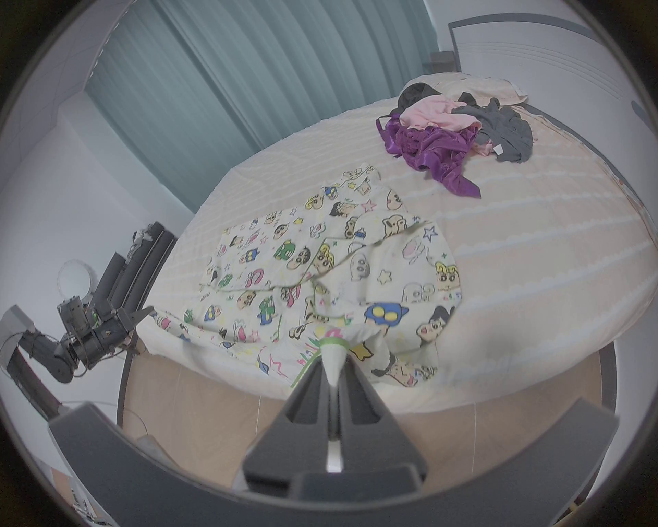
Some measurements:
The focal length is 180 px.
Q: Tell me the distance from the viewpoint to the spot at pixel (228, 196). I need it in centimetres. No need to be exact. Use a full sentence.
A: The distance between the lens and the spot at pixel (228, 196) is 86 centimetres.
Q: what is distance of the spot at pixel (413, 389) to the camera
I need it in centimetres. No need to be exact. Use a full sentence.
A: The spot at pixel (413, 389) sits 16 centimetres from the camera.
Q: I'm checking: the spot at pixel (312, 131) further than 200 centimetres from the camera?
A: no
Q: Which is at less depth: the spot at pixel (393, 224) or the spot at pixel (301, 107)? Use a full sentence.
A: From the camera's viewpoint, the closer of the spot at pixel (393, 224) and the spot at pixel (301, 107) is the spot at pixel (393, 224).
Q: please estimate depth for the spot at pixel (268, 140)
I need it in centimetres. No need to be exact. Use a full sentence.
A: The camera is separated from the spot at pixel (268, 140) by 141 centimetres.
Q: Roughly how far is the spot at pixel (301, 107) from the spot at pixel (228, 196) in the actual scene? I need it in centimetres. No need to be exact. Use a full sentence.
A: The segment joining the spot at pixel (301, 107) and the spot at pixel (228, 196) has a length of 102 centimetres.
